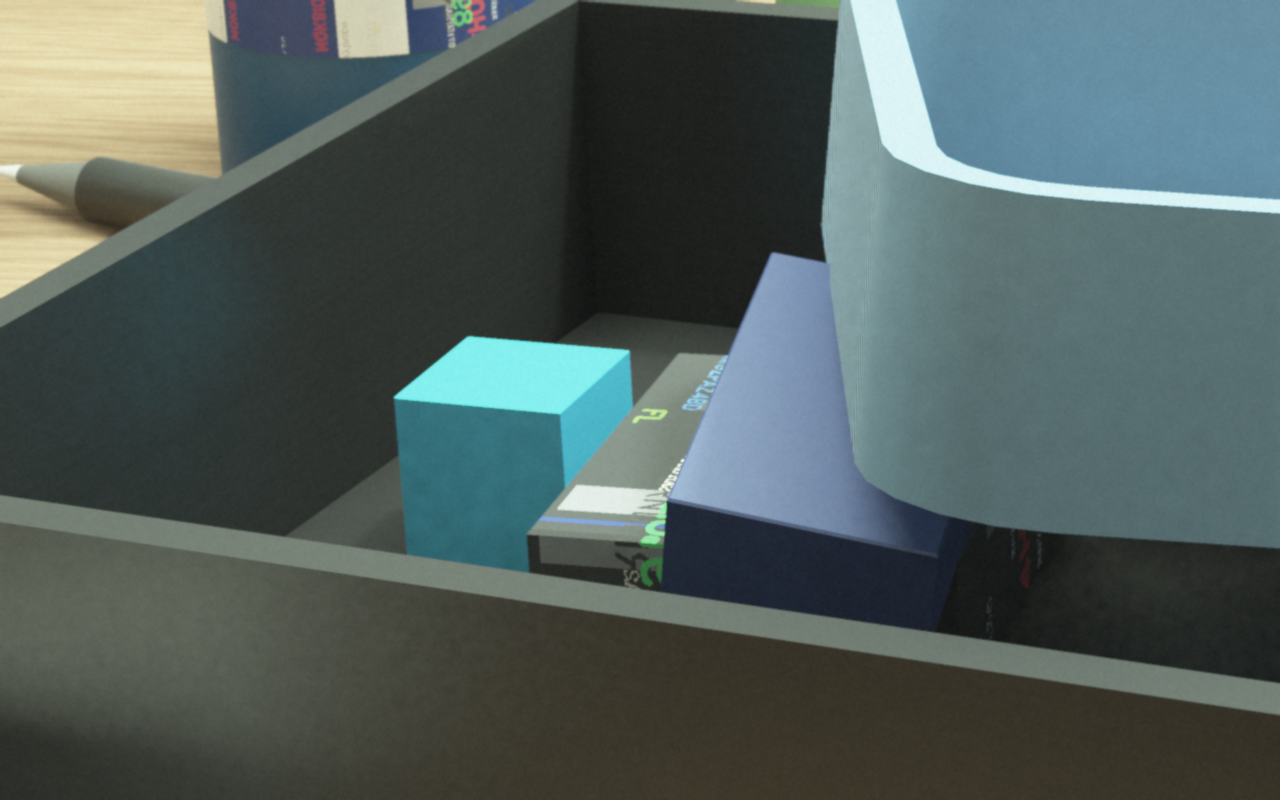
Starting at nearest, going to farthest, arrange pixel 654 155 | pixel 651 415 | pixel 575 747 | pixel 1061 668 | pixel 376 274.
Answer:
pixel 1061 668
pixel 575 747
pixel 651 415
pixel 376 274
pixel 654 155

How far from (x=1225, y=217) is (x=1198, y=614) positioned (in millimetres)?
177

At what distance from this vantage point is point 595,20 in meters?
0.85

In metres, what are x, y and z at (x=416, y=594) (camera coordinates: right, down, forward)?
(-0.032, 0.028, 0.561)

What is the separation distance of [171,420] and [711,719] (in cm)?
20.9

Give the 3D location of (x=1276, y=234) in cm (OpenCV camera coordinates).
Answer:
(8.8, -2.3, 54.7)

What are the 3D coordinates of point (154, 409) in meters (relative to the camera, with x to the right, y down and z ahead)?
(-0.089, 0.002, 0.721)

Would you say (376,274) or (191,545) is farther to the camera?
(376,274)

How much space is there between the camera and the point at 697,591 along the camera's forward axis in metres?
0.65

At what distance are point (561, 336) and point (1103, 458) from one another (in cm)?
32.1

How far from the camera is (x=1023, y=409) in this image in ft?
1.82

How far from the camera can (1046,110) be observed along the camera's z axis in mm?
742

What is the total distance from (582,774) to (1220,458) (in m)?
0.10

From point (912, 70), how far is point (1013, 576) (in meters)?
0.12

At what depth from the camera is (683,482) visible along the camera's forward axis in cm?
64.1

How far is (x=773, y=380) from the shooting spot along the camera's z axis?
66.3 centimetres

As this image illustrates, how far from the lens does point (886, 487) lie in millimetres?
572

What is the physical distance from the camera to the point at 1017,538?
711 millimetres

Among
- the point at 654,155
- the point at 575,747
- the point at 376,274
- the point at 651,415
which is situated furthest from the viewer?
the point at 654,155

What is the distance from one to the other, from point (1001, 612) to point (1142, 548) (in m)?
0.05

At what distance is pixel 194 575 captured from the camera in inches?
22.76

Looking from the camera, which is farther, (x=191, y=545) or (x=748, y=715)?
(x=191, y=545)

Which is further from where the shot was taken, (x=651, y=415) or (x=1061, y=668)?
(x=651, y=415)
